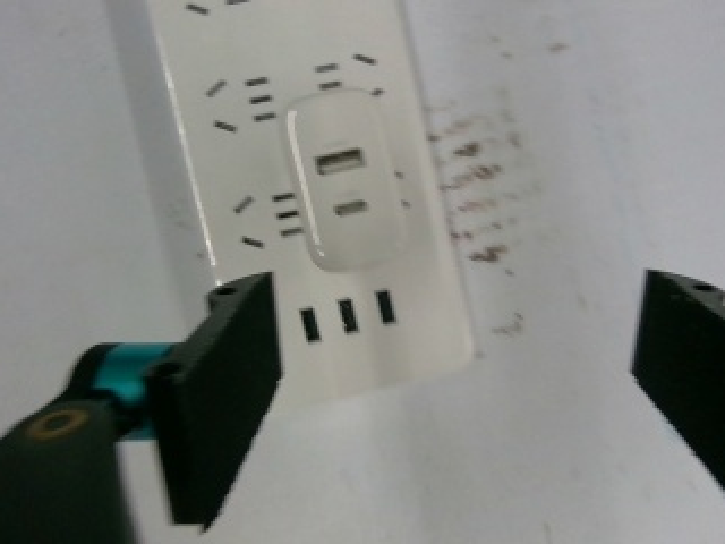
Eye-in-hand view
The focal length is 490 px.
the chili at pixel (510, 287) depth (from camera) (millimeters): no chili in this image
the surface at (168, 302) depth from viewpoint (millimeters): 208
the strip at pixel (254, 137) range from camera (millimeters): 179
